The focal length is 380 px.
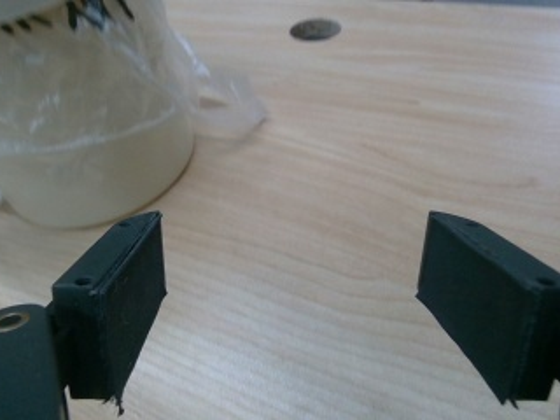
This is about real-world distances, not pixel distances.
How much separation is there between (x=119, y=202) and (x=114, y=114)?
57mm

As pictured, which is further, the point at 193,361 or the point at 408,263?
the point at 408,263

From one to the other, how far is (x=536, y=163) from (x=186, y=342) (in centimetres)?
21.7

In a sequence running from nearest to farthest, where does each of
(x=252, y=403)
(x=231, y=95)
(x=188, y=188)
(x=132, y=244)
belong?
(x=132, y=244)
(x=252, y=403)
(x=188, y=188)
(x=231, y=95)

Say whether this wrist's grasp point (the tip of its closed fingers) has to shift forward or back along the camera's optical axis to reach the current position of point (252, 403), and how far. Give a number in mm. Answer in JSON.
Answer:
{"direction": "forward", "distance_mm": 38}

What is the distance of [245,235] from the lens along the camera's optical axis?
208 millimetres

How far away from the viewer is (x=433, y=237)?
0.093 meters

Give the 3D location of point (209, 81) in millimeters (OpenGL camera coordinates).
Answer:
(-57, 102, -299)

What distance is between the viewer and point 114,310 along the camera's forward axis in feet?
0.223

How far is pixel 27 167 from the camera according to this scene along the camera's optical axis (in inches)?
6.70

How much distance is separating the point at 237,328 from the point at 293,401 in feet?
0.130

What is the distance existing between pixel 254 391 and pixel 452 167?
0.552 feet

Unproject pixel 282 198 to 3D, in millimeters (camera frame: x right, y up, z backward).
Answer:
(1, 7, -224)

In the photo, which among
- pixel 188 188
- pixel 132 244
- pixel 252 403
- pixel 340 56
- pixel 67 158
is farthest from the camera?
pixel 340 56

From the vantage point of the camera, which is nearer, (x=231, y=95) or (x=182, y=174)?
(x=182, y=174)

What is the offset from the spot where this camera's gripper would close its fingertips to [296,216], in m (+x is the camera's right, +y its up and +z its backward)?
(0.006, 0.003, -0.102)

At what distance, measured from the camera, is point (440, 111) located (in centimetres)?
26.7

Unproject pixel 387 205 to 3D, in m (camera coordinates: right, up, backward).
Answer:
(0.059, 0.002, -0.214)

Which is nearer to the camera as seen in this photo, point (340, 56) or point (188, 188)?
point (188, 188)

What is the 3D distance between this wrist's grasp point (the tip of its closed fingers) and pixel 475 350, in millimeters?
54

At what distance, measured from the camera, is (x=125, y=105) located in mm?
173

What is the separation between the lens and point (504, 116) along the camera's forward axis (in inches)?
10.12

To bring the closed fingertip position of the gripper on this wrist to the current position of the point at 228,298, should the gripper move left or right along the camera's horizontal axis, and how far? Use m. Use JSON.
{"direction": "left", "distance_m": 0.028}

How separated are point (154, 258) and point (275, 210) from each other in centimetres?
13.1

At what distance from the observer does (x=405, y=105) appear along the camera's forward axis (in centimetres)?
27.4

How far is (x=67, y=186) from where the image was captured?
7.39 inches
